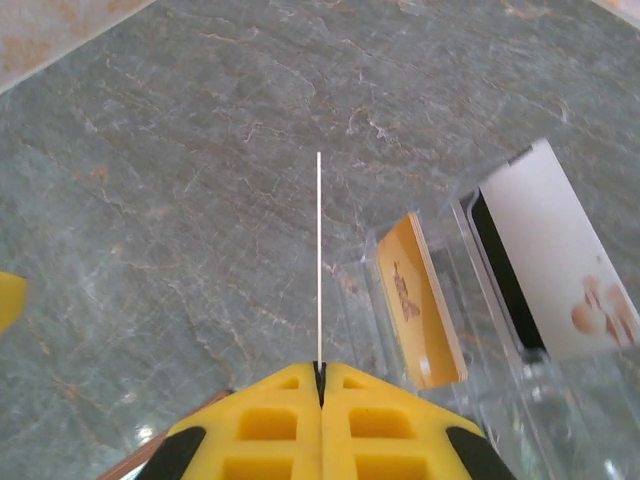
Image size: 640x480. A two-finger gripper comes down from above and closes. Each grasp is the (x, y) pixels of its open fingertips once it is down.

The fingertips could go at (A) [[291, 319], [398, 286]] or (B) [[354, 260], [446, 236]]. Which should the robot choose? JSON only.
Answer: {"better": "B", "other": "finger_hits_object"}

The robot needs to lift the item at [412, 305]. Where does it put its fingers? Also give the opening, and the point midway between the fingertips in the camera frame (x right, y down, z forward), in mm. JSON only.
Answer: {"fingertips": [[380, 314], [455, 296]], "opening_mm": 42, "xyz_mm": [52, 38, 217]}

